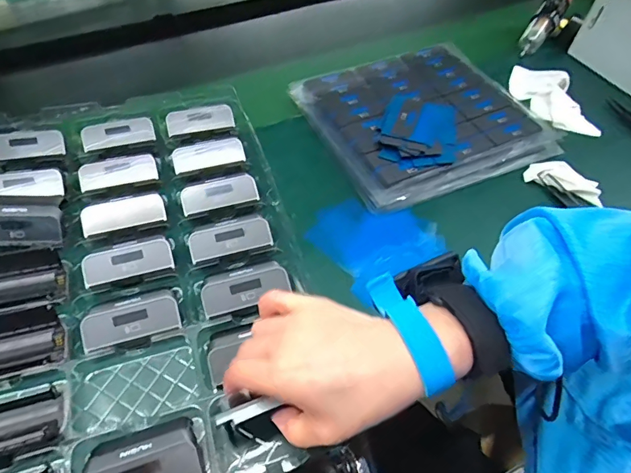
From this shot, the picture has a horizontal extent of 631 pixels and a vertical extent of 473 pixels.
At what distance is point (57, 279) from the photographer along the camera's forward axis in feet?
1.249

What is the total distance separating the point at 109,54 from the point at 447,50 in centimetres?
88.6

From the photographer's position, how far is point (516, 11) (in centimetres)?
71.1

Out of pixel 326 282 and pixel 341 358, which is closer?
pixel 341 358

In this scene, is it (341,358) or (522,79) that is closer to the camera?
(341,358)

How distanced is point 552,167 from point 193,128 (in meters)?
0.405

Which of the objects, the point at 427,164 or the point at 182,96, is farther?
the point at 182,96

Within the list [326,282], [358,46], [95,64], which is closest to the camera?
[326,282]

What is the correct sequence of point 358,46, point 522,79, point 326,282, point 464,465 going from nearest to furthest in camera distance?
point 326,282 < point 464,465 < point 522,79 < point 358,46

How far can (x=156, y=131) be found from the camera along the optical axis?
490mm

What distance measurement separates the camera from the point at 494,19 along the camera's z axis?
0.702 meters

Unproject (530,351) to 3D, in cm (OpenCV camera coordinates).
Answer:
(12.0, 6.4, 24.0)

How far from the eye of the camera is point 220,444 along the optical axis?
12.21 inches

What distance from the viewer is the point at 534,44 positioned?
0.654 m

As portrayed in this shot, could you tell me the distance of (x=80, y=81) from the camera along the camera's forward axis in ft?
3.629

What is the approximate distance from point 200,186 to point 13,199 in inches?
6.64

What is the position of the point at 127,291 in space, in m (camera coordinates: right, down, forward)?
(-0.164, 0.048, 0.376)

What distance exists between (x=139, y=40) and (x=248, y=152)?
845 millimetres

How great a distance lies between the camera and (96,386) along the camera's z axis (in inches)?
13.22

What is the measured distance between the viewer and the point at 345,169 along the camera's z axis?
1.561 feet

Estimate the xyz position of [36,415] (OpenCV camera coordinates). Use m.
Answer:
(-0.204, 0.131, 0.314)

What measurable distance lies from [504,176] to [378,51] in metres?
0.516

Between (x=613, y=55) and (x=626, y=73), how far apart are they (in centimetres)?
3.1
